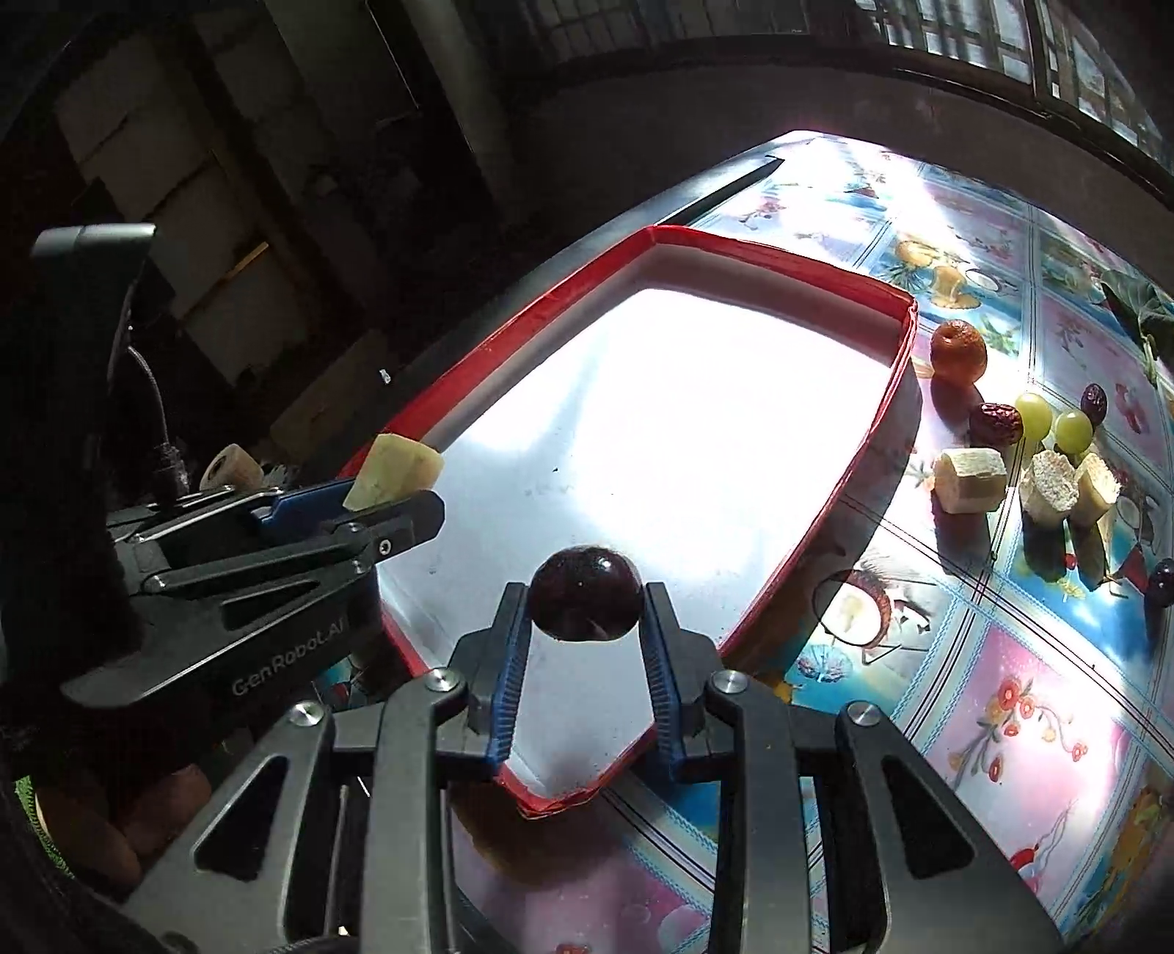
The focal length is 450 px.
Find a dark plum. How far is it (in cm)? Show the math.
Location: (585, 594)
Endpoints: (529, 593), (642, 593)
Span in pixels = 642 - 529 = 113 px
Real span ≈ 3.0 cm
Depth = focal length × real span / span in pixels = 450 × 3.0 / 113 = 11.9 cm
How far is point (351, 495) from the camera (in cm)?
16.0
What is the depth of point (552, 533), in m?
0.20
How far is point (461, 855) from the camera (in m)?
0.12
